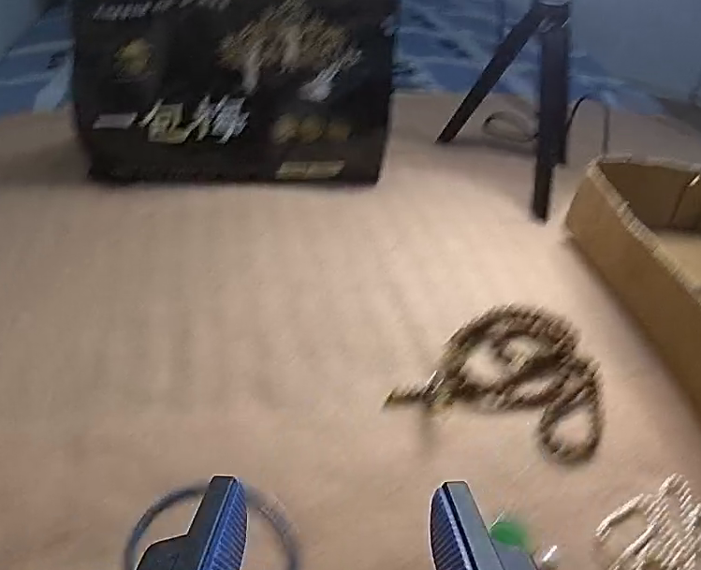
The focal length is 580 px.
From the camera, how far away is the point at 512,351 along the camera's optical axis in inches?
12.66

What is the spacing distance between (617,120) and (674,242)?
0.284 meters

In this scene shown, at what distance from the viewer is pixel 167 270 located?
34.5 cm

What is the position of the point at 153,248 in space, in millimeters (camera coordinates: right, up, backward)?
(-128, 26, -361)

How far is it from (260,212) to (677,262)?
326 millimetres

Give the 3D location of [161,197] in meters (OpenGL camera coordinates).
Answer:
(-0.138, 0.067, -0.407)

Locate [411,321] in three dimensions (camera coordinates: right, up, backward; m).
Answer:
(0.035, -0.021, -0.333)

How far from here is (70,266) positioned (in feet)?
1.111

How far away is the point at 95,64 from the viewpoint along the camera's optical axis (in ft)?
1.210

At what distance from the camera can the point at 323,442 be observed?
263 millimetres

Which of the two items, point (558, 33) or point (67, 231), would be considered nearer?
point (67, 231)

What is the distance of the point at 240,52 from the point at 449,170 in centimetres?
20.2

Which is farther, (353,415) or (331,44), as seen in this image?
(331,44)

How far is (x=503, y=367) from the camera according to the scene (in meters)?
0.312

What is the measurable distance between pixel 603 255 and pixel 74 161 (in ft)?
1.376

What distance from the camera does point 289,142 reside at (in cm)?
41.9

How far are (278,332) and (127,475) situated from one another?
11.6 cm

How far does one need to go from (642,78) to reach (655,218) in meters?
1.824

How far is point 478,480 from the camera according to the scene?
254mm

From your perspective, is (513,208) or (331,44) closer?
(331,44)

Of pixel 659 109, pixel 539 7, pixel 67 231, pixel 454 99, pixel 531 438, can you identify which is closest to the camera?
pixel 531 438

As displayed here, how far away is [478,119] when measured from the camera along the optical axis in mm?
580

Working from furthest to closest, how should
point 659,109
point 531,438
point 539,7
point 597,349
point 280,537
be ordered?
1. point 659,109
2. point 539,7
3. point 597,349
4. point 531,438
5. point 280,537
